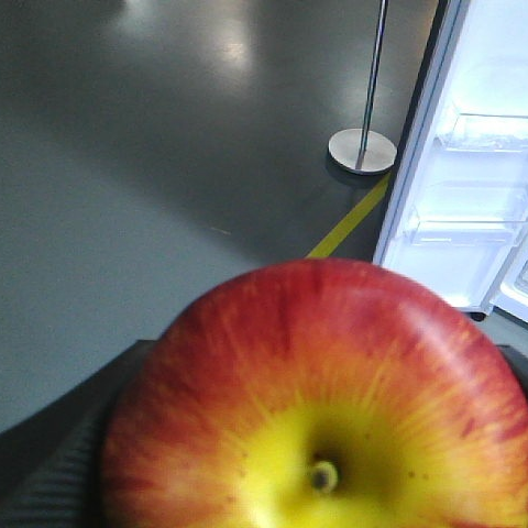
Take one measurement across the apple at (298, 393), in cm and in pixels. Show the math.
Physical span ≈ 6.6 cm
Opposite edges: (122, 393), (521, 393)
Span in pixels = 521 - 122 = 399 px
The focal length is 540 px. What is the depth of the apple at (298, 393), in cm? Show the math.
Distance = focal length * physical span / span in pixels = 540 * 6.6 / 399 = 8.9 cm
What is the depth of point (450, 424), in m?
0.082
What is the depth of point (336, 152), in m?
2.091
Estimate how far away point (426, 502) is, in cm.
7.8
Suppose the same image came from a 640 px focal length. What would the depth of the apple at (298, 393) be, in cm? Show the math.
Distance = focal length * physical span / span in pixels = 640 * 6.6 / 399 = 10.6 cm
